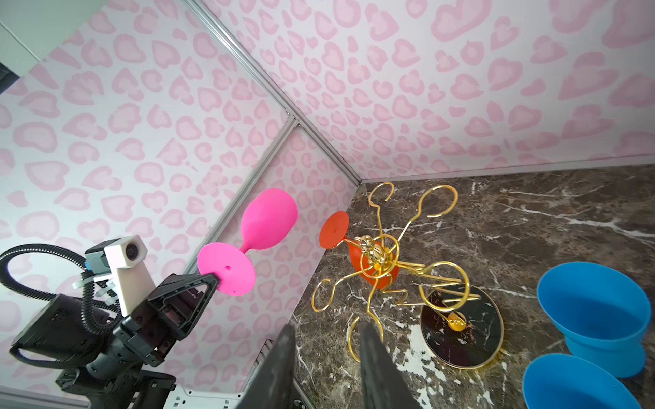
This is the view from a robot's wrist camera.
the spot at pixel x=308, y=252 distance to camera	38.6 in
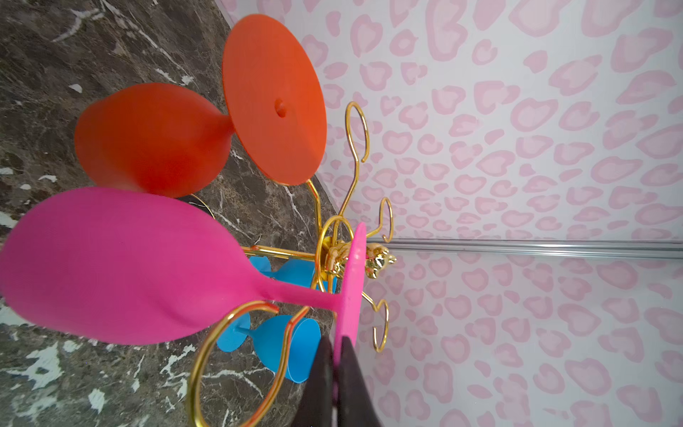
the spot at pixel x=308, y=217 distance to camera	26.2 in
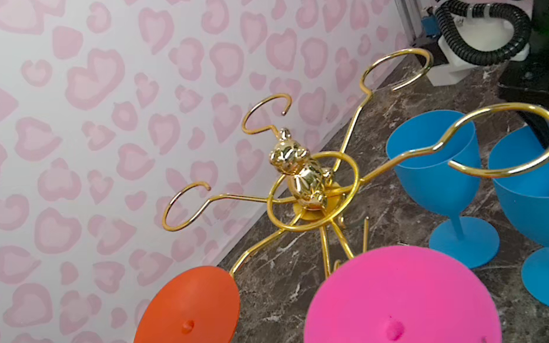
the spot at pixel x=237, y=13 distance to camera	27.0 in
